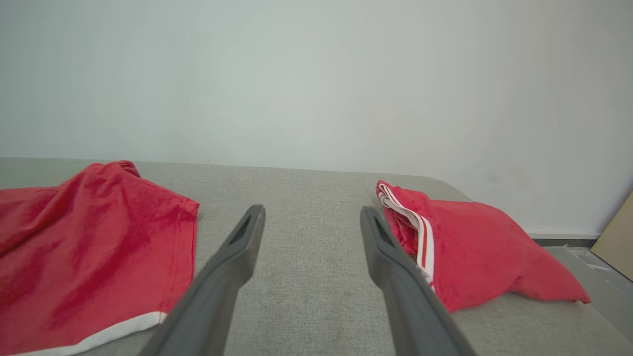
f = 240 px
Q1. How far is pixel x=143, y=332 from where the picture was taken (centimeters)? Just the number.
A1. 18.2

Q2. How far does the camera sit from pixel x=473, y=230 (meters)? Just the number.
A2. 0.290

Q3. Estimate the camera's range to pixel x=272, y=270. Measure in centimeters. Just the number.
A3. 23.8

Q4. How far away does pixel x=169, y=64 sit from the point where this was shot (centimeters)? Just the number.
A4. 56.1

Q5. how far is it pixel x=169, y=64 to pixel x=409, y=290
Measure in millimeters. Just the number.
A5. 681

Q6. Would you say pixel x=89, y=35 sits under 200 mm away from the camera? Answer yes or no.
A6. no

